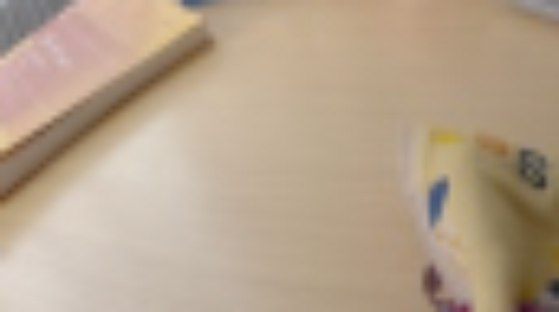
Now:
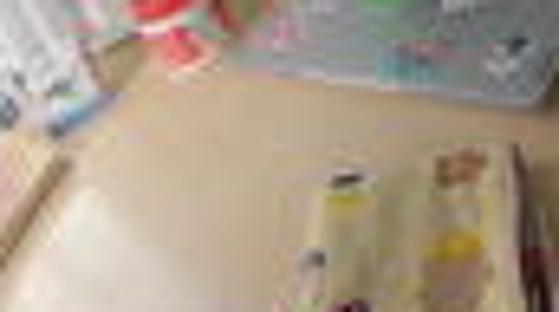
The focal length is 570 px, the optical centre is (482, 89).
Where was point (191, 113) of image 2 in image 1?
[430, 34]
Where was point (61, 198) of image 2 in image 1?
[188, 83]
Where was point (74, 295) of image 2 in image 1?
[214, 222]
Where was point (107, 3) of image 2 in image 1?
out of view
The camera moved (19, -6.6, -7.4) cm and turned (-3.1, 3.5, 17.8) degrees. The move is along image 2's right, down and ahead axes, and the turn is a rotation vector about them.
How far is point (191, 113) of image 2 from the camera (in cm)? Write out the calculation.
Same point in image 1: (430, 34)
Lens distortion: too large to triangulate
Depth by eye ≈ 47.2 cm
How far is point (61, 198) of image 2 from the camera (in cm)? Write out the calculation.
Same point in image 1: (188, 83)
Lens distortion: too large to triangulate
Depth by eye ≈ 43.0 cm
